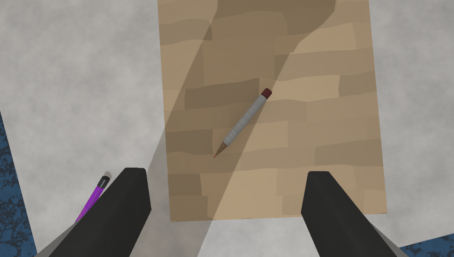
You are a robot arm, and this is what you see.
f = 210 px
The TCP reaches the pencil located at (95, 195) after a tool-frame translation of 7.2in left, 5.0in down and 6.0in forward.
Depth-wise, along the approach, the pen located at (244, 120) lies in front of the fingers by 7.0in.
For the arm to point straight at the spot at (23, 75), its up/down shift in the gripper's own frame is 0.9in up.
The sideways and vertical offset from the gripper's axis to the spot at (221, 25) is 0.4in left and 3.5in up.
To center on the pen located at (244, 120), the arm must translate right.
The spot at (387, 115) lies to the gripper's right.
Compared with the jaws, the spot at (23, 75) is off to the left.
